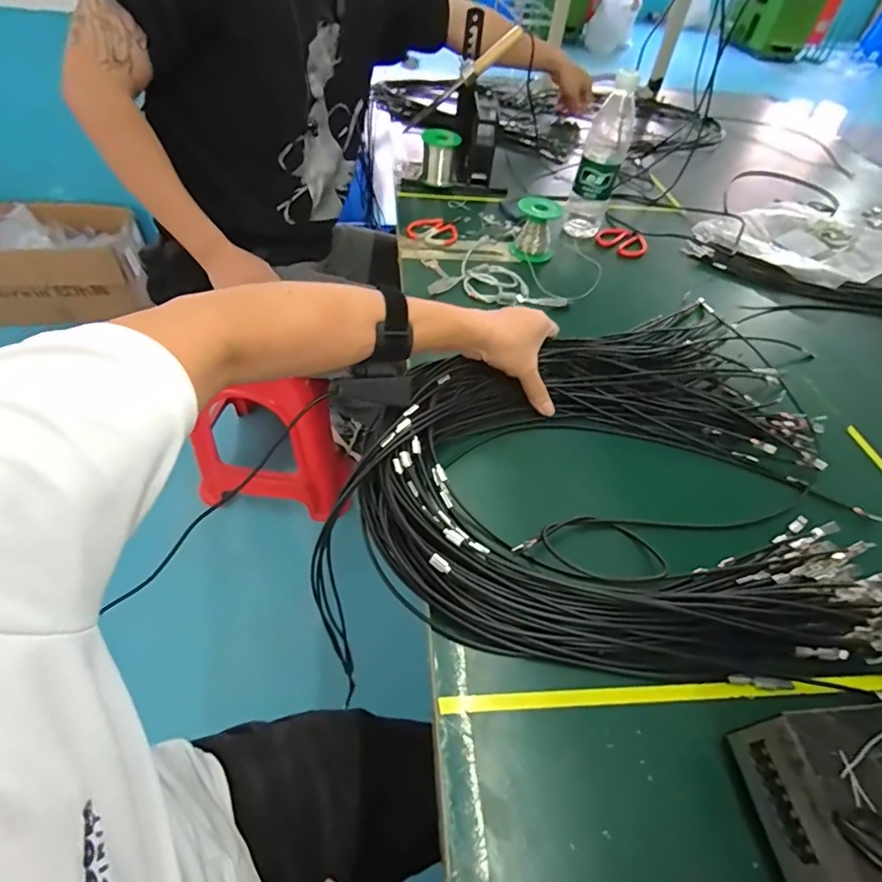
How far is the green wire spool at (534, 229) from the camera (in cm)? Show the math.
Edge pixels: (542, 197), (529, 262)
Physical span ≈ 10.3 cm
Span in the image = √((542 - 529)² + (262 - 197)²) = 66 px
Focal length ≈ 480 px
Depth = focal length · physical span / span in the image = 480 · 10.3 / 66 = 74.9 cm
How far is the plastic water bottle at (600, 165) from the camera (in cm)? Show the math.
Edge pixels: (633, 71), (573, 238)
Physical span ≈ 28.3 cm
Span in the image = √((633 - 573)² + (238 - 71)²) = 177 px
Depth = focal length · physical span / span in the image = 480 · 28.3 / 177 = 76.7 cm
